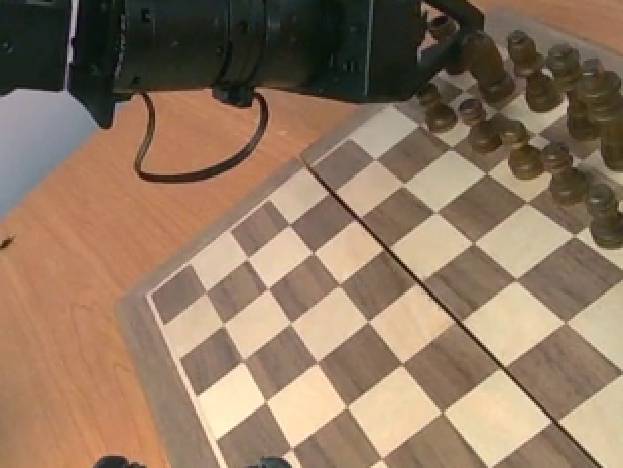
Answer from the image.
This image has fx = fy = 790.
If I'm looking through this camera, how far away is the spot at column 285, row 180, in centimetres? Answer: It's 46.6 centimetres away.
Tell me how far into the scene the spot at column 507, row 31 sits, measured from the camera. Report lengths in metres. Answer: Approximately 0.456 metres.
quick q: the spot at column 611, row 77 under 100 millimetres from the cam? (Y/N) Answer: N
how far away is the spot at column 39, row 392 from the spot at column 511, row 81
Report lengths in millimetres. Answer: Estimated: 338 millimetres.
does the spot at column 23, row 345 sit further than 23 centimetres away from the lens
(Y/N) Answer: Y
